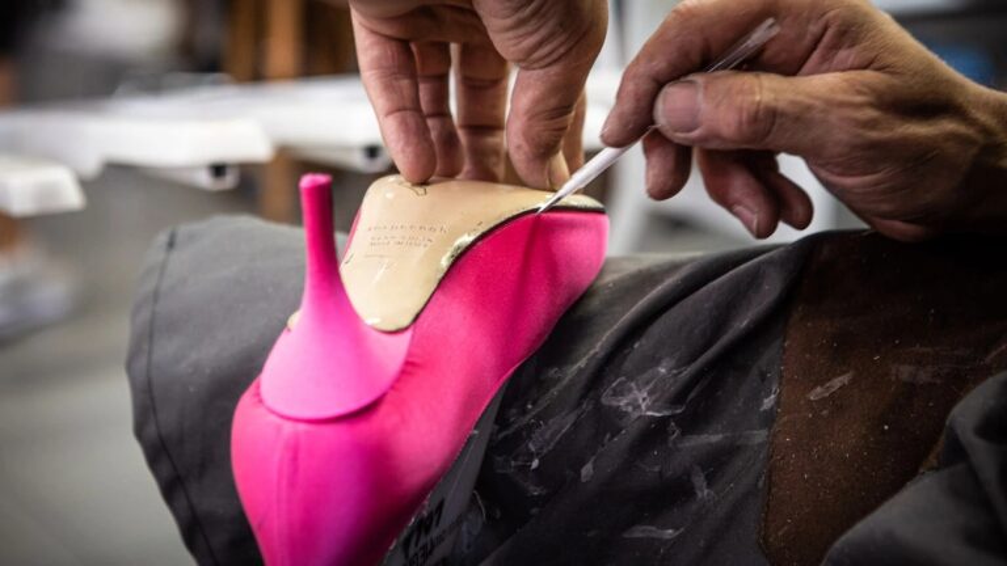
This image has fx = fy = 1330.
Please tell me the depth of the stiletto heel @ (327, 334) as seen from the camera. Answer in inches. Answer: 16.9 inches
Please tell me the depth of the spot at (652, 473) as seen from the camera. Answer in inches. Answer: 19.2 inches
Please tell me the depth of the spot at (450, 419) as seen from the camera. Answer in inches. Answer: 18.0 inches
Please tell me the depth of the spot at (535, 427) as seen from the camera. Answer in inches. Answer: 20.1 inches
Please tell me the depth of the spot at (196, 414) as seen from the camera. Answer in inches. Answer: 22.1 inches
